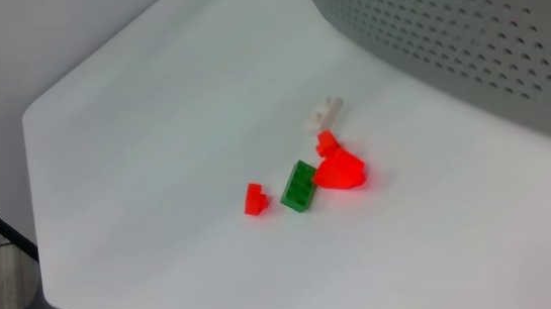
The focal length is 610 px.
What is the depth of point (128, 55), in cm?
74.1
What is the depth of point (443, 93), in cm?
40.2
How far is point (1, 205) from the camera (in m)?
0.863
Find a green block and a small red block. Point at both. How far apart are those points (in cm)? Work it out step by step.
Green block: at (300, 189), depth ≈ 40.1 cm
Small red block: at (327, 146), depth ≈ 41.0 cm
Offset in the image plane ≈ 3.3 cm
Depth offset = 41.0 − 40.1 = 0.9 cm
Straight-line distance = √(offset in the image plane² + depth offset²) = √(3.3² + 0.9²) = 3.4 cm
